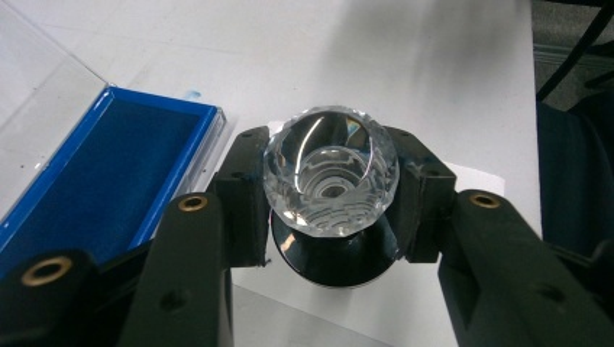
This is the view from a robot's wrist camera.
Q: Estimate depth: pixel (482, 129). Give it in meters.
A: From the lens, pixel (482, 129) is about 0.19 meters away.
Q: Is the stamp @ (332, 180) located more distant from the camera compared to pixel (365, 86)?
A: No.
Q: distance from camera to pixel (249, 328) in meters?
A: The distance from the camera to pixel (249, 328) is 0.15 meters.
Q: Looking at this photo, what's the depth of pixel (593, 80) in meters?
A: Pixel (593, 80) sits 1.04 meters from the camera.
